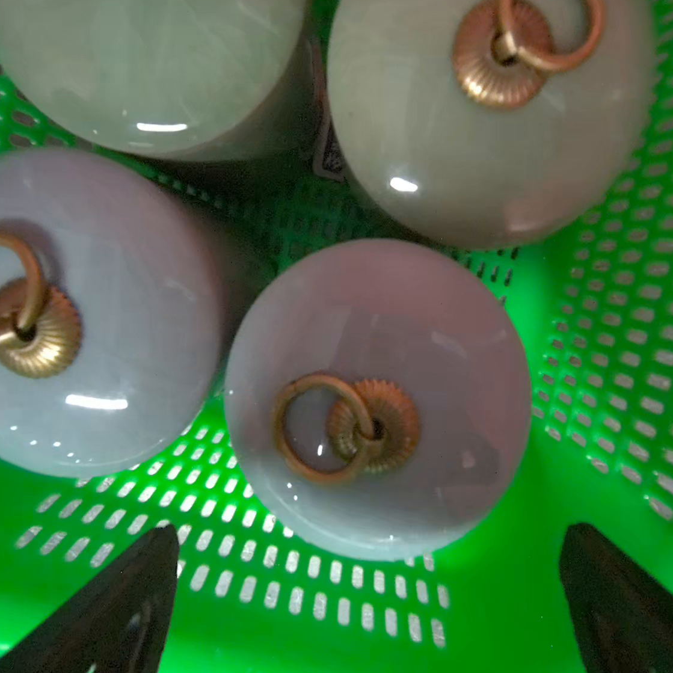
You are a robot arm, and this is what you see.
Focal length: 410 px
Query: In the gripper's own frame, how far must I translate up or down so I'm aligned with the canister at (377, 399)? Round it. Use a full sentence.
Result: In the tool frame, the vertical correction needed to align with the canister at (377, 399) is 3 cm up.
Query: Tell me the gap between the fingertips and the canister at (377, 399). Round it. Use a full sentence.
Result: Measured at the fingertips, my distance to the canister at (377, 399) is 3 cm.
